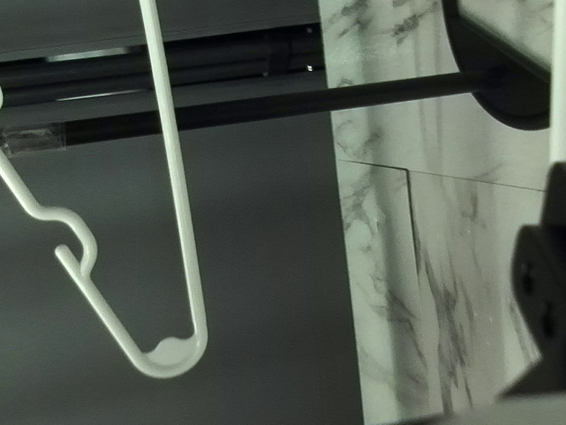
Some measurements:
1. How far is the rack seen at (270, 107) from me, looking through this camera?
391 mm
2. How far from the camera would you say the surface at (487, 293) is?
490 mm
3. The rack seen at (270, 107) and the surface at (487, 293): distance?
194 mm
4. How far away does the surface at (215, 89) sit from the point where this was shot?
810 mm
5. What's the depth to the surface at (45, 81)?
752 mm
6. What's the 3D distance the surface at (154, 218) to the surface at (267, 57)?
200 mm
